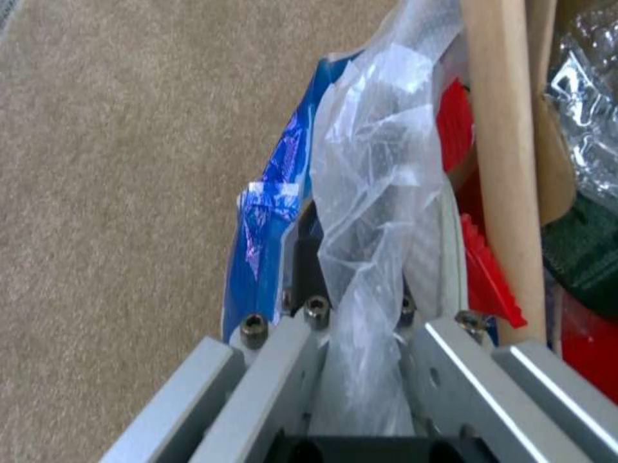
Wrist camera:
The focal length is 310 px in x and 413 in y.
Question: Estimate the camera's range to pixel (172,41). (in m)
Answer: 0.40 meters

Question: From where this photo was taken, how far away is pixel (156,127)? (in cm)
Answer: 37 centimeters

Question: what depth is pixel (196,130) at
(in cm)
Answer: 38 centimeters

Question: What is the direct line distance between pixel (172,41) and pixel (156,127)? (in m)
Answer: 0.10 meters

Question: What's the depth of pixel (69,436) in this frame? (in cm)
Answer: 28 centimeters

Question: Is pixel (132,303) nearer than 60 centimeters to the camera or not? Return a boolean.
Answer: true

